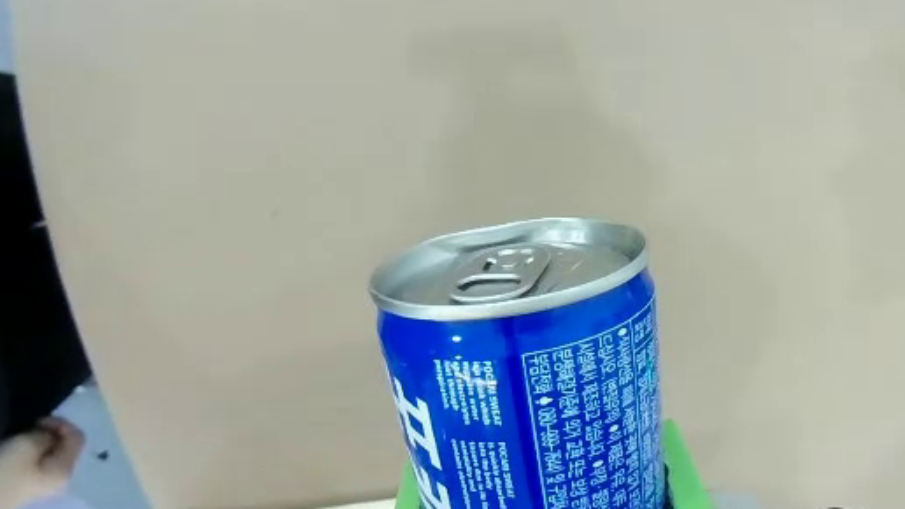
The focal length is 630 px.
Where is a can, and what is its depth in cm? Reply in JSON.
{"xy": [518, 325], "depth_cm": 9.4}
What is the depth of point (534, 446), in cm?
9.9
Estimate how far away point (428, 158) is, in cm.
34.1
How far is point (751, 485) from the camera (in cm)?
39.4
